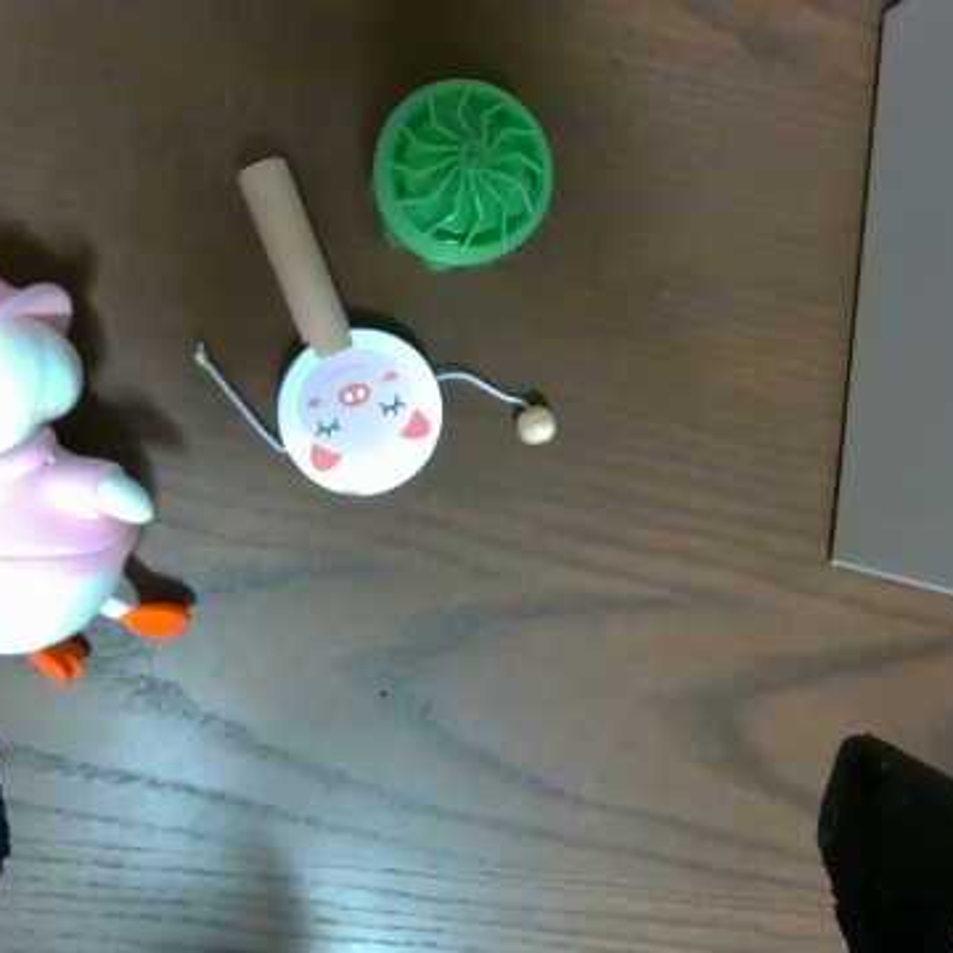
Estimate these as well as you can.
estimated width of the green ridged disc (cm) = 5.1
distance from camera to the small pig-face rattle drum (cm) = 25.8
distance the small pig-face rattle drum at pixel [363, 411] to the green ridged disc at pixel [464, 170] (cm) = 7.4
